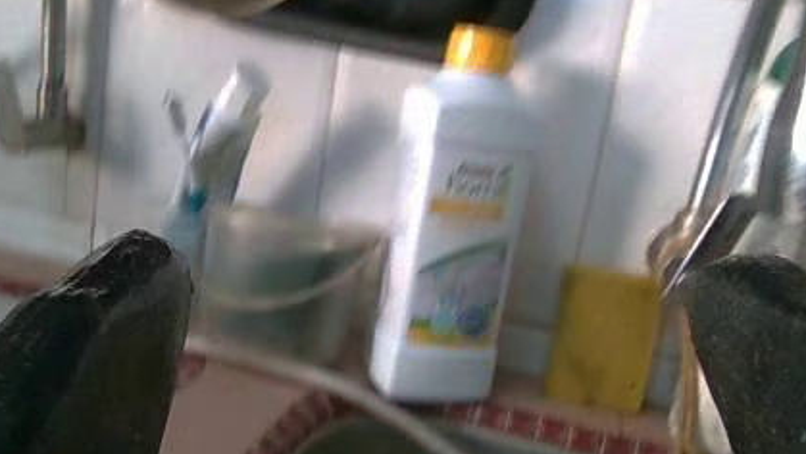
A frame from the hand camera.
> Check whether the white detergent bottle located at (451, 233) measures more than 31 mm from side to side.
Yes
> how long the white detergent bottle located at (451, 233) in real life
221 mm
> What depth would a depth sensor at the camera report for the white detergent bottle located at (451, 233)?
446 mm
